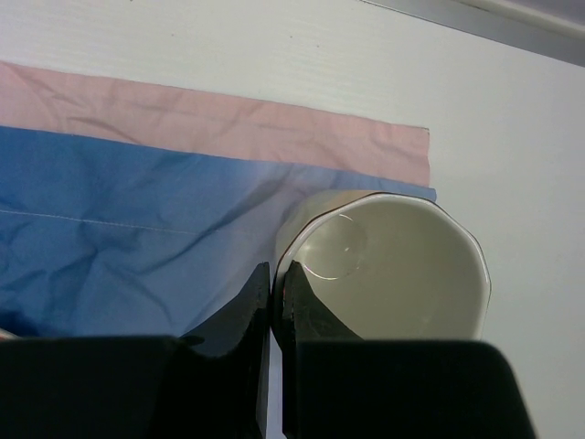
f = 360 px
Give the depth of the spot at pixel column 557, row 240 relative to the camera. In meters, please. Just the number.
0.284
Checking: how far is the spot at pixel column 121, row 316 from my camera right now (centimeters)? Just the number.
21.2
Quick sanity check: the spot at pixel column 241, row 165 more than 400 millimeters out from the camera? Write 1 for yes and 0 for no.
0
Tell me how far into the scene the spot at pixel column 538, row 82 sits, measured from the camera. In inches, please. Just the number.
10.7
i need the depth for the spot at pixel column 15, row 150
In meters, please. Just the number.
0.197
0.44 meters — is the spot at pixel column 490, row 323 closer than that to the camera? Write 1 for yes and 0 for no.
1
